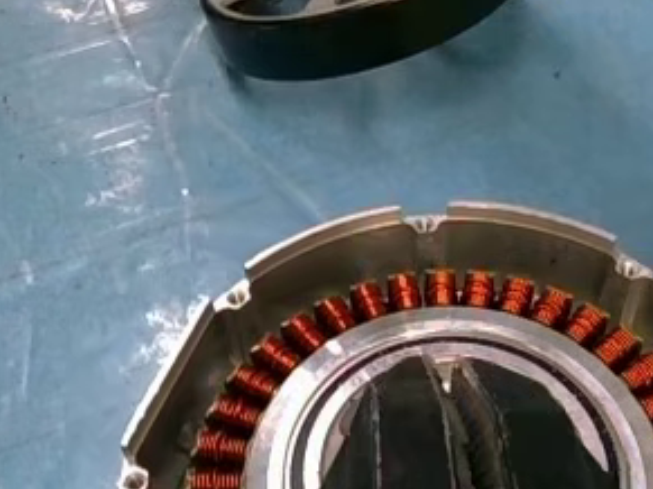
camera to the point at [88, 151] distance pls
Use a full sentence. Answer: From the viewpoint of this photo, the point at [88, 151] is 22.4 centimetres away.
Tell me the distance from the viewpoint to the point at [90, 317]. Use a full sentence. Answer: In camera coordinates, the point at [90, 317] has a depth of 19.0 centimetres.
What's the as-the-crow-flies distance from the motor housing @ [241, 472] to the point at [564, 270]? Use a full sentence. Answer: The direct distance between the motor housing @ [241, 472] and the point at [564, 270] works out to 6.3 centimetres.
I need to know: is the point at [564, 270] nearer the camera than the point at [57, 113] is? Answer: yes
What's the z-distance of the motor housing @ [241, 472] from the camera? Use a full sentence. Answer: The motor housing @ [241, 472] lies at roughly 13.1 centimetres from the camera.
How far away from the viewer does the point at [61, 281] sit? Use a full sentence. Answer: The point at [61, 281] appears at a camera distance of 19.7 centimetres.
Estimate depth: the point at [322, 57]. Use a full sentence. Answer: From the lens, the point at [322, 57] is about 20.6 centimetres away.
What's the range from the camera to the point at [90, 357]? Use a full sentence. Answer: The point at [90, 357] has a depth from the camera of 18.3 centimetres.
